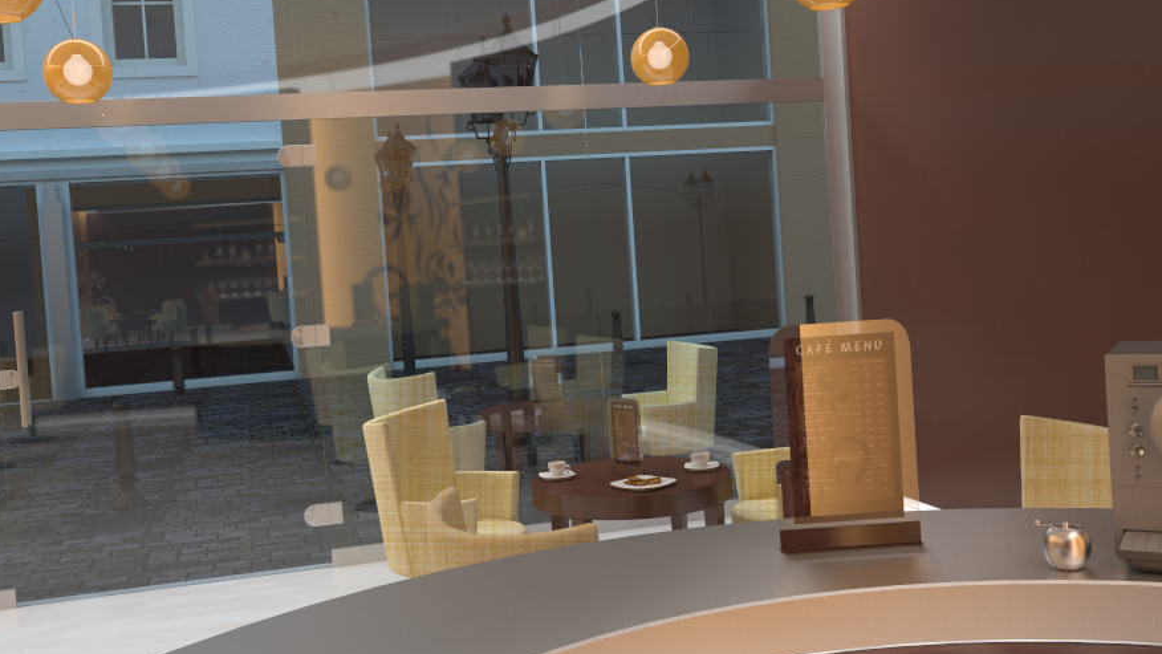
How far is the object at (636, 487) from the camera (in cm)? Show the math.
Edges: (610, 482), (674, 482)
Real size: about 26.6 cm
Apparent size = 674 - 610 = 64 px
Focal length: about 1180 px
Depth = focal length * real size / apparent size = 1180 * 26.6 / 64 = 490.4 cm
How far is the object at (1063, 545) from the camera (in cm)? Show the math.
Edges: (1042, 545), (1091, 545)
Real size: about 8.1 cm
Apparent size = 1091 - 1042 = 49 px
Depth = focal length * real size / apparent size = 1180 * 8.1 / 49 = 195.1 cm
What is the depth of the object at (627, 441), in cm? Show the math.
Edges: (619, 398), (625, 476)
Real size: about 34.5 cm
Apparent size = sqrt((625 - 619)^2 + (476 - 398)^2) = 78 px
Depth = focal length * real size / apparent size = 1180 * 34.5 / 78 = 521.9 cm
